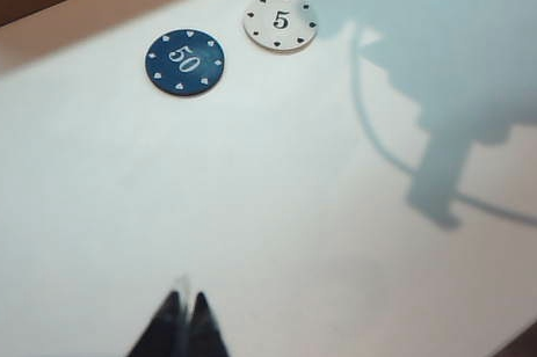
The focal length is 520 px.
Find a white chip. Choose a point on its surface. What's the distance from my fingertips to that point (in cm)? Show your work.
Where the fingertips would meet: at (184, 314), depth ≈ 9.5 cm
White chip: at (281, 21), depth ≈ 27.0 cm
Ahead = object depth - fingertip depth = 27.0 - 9.5 = 17.5 cm
Right of the fingertips ≈ 3.2 cm
Down from the fingertips ≈ -8.0 cm
Total distance = sqrt(ahead^2 + right^2 + down^2) = sqrt(17.5^2 + 3.2^2 + (-8.0)^2) = 19.5 cm
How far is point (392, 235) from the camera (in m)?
0.215
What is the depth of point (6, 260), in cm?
20.5
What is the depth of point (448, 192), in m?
0.226
